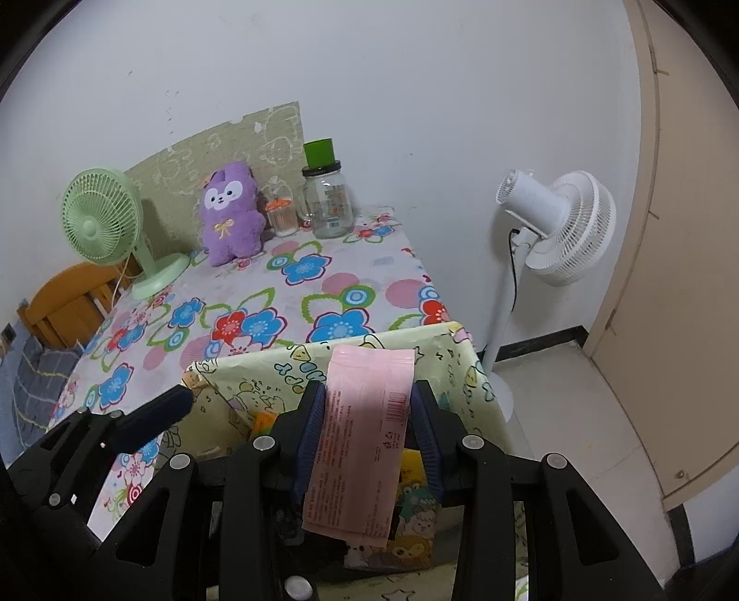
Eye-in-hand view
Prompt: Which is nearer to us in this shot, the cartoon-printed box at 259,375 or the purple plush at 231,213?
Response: The cartoon-printed box is closer to the camera.

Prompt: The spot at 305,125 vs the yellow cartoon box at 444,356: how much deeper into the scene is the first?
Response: That's about 0.311 m.

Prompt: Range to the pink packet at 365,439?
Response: The depth is 0.109 m.

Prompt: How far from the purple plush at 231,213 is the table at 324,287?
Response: ~0.274 m

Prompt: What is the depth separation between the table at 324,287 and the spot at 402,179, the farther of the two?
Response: 0.198 m, approximately.

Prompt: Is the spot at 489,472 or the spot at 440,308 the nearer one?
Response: I'd say the spot at 489,472.

